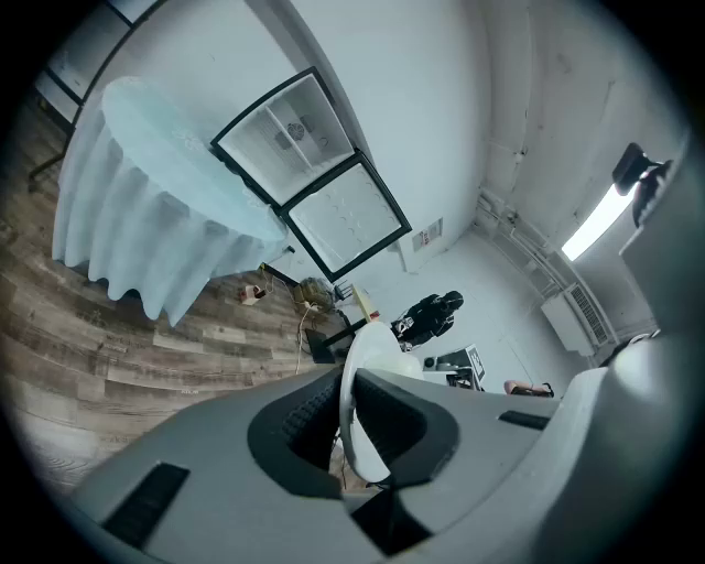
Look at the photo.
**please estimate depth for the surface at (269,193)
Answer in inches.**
24.9

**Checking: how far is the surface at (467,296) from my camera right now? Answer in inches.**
92.2

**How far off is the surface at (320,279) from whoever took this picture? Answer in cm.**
220.3

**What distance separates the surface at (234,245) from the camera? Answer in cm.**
40.1

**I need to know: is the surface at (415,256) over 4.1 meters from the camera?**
no

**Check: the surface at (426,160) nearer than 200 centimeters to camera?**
yes

